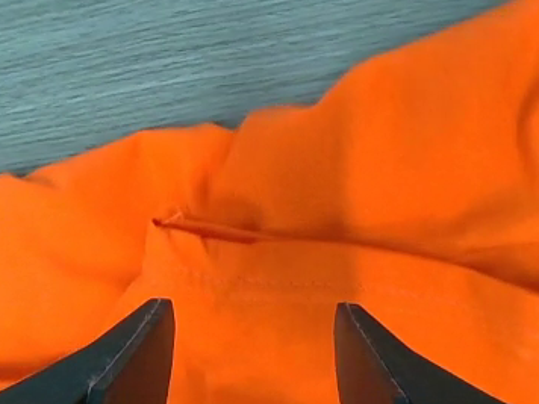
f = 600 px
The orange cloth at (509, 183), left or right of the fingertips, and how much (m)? Right: 0.076 meters
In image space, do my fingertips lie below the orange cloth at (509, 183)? Yes
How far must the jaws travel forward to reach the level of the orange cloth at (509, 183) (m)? 0.044 meters
